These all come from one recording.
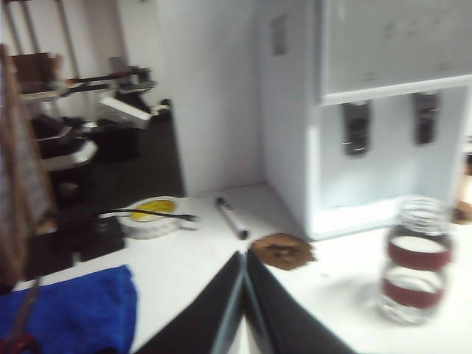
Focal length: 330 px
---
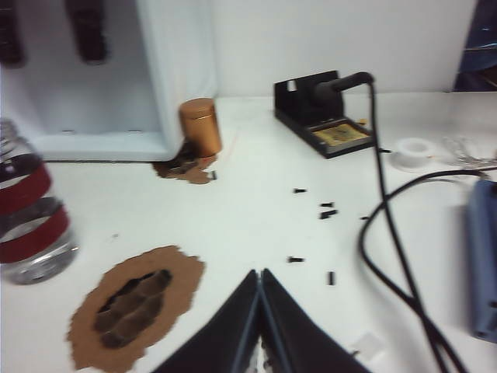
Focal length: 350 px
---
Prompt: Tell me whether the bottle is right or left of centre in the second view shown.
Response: left

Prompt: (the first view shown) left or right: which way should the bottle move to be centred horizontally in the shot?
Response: left

